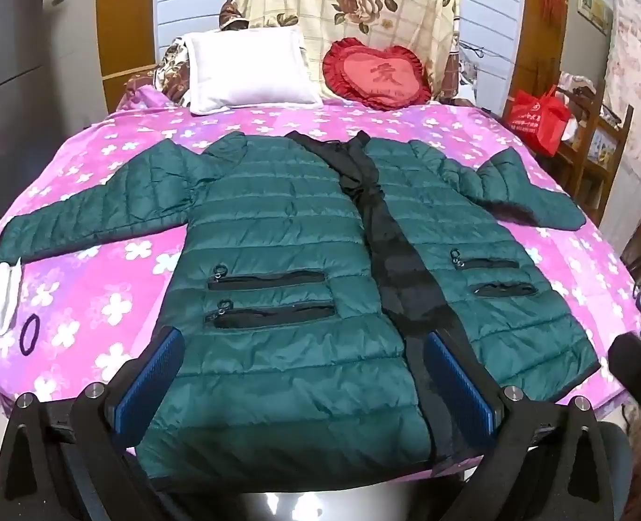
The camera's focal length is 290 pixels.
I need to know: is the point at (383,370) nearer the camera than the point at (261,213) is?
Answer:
yes
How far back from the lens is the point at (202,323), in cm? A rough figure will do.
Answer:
23 cm
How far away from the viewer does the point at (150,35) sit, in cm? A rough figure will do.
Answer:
84 cm
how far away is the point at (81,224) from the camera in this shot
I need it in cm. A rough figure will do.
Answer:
30 cm
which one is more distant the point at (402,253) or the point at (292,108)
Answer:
the point at (292,108)
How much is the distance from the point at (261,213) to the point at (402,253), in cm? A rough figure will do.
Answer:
17 cm
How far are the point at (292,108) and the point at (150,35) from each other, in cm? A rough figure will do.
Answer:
89 cm
